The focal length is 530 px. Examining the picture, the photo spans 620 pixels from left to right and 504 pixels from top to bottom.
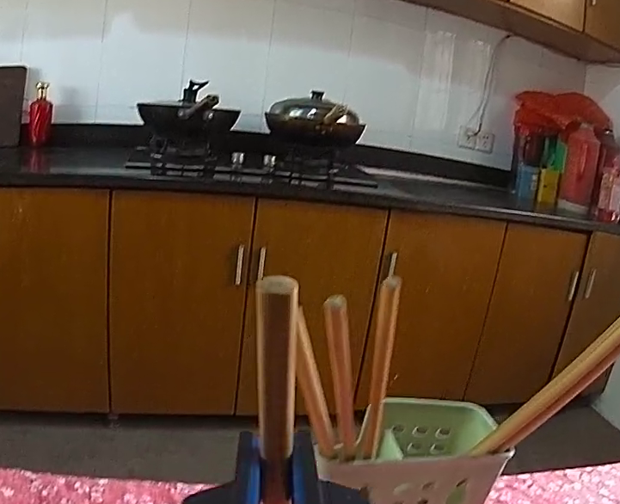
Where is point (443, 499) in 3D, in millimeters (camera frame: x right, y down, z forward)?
(89, 156, 306)

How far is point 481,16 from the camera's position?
185.9cm

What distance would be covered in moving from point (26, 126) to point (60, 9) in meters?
0.44

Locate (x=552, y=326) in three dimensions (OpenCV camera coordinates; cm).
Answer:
(87.6, 24.5, 175.0)

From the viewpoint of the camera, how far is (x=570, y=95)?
2.04m

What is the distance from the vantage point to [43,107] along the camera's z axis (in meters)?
1.58

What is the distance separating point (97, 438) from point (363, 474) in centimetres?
134.5

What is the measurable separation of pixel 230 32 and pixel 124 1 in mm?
398

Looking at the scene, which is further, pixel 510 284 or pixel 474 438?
pixel 510 284

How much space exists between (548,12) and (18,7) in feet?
6.15

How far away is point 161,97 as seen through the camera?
1.75 metres

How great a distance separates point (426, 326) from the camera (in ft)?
5.30

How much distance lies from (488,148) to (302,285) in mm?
1146

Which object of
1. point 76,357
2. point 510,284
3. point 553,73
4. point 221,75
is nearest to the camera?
point 76,357

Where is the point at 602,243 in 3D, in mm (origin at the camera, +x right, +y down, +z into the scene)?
(1057, -58, 1707)

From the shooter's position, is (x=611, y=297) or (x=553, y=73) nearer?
(x=611, y=297)

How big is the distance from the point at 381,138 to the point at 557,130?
0.73 m

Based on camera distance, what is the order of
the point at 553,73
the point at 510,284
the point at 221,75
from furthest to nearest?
the point at 553,73
the point at 221,75
the point at 510,284

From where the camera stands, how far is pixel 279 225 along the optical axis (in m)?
1.40

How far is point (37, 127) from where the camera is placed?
62.38 inches

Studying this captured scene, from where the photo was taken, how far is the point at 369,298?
5.025 feet

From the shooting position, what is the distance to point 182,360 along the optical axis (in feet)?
4.73

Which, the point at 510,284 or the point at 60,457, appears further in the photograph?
the point at 510,284
